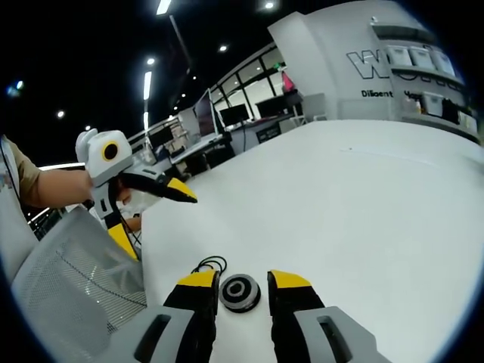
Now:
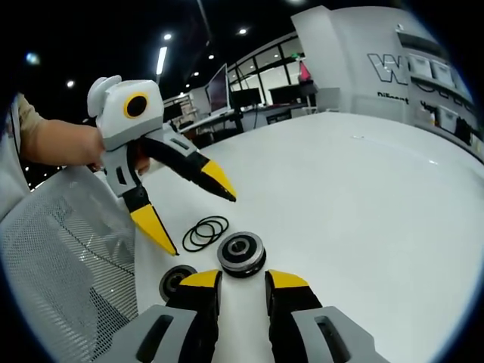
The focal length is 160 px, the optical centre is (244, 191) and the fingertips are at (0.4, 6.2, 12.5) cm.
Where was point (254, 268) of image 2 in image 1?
[251, 304]
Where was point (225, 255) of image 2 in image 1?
[225, 296]
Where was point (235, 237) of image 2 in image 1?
[233, 280]
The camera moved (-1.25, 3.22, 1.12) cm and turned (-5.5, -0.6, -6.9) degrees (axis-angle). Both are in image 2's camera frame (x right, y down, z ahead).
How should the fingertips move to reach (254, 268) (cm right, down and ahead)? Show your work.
Same point in image 1: (251, 304)
Lens distortion: too large to triangulate
Depth by eye ≈ 12.3 cm
Right of the camera ≈ 0.8 cm
Down from the camera ≈ 6.5 cm
From the fingertips = (right, down, depth) - fingertips = (0.8, 6.5, 12.3) - (0.4, 6.2, 12.5) = (0.4, 0.3, -0.2) cm
Would closing now pinch that exact spot? yes
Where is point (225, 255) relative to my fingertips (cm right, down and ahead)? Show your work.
Same point in image 1: (225, 296)
Lens distortion: too large to triangulate
Depth by eye ≈ 13.1 cm
Right of the camera ≈ -1.6 cm
Down from the camera ≈ 5.6 cm
From the fingertips = (right, down, depth) - fingertips = (-1.6, 5.6, 13.1) - (0.4, 6.2, 12.5) = (-2.0, -0.6, 0.6) cm
Would closing now pinch that exact spot? maybe
